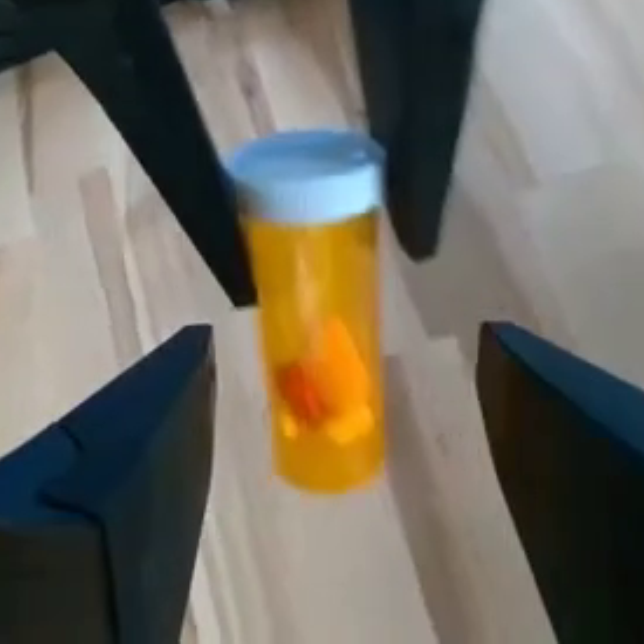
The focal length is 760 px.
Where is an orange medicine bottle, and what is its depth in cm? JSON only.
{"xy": [305, 174], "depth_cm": 11.5}
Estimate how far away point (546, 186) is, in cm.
32.4
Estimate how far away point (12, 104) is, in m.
0.415
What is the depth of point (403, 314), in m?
0.318
